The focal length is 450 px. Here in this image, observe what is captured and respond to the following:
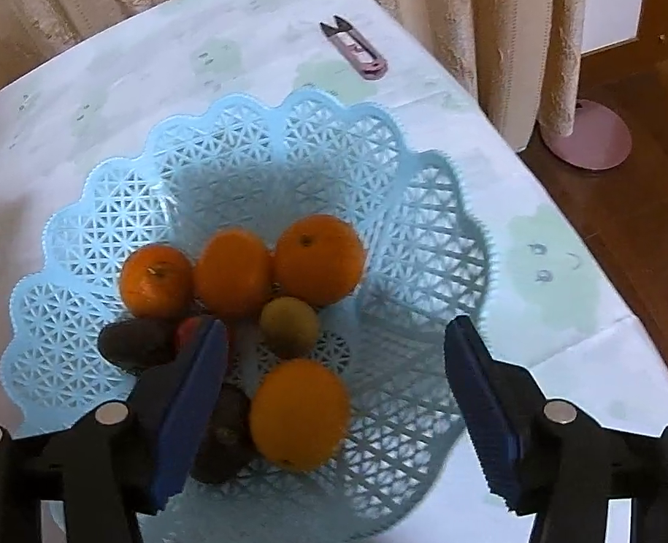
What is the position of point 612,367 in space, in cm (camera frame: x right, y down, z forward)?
(11.6, 4.4, 16.1)

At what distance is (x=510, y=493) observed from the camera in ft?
0.23

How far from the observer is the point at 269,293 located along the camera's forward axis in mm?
192

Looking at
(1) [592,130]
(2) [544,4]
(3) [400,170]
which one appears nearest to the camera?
(3) [400,170]

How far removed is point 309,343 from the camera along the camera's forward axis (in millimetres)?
188

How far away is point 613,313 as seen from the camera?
0.17 meters

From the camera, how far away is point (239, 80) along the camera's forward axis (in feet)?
1.03

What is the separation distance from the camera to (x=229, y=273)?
0.19 meters

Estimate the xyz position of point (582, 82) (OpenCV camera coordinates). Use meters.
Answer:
(0.773, -0.556, 1.141)

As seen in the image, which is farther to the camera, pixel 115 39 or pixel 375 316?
pixel 115 39

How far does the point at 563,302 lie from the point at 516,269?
2.7 centimetres

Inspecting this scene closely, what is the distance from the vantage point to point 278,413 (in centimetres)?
15.0

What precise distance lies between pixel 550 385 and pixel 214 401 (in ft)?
0.43

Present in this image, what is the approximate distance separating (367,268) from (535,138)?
112.9cm

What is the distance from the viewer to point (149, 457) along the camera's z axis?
0.234 feet

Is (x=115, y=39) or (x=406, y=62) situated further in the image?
(x=115, y=39)

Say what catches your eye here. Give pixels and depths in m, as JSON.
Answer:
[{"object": "small yellow-brown fruit", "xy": [290, 324], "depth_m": 0.183}, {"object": "blue lattice basket", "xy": [410, 202], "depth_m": 0.182}]

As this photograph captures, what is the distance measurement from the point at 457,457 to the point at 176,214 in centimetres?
18.2
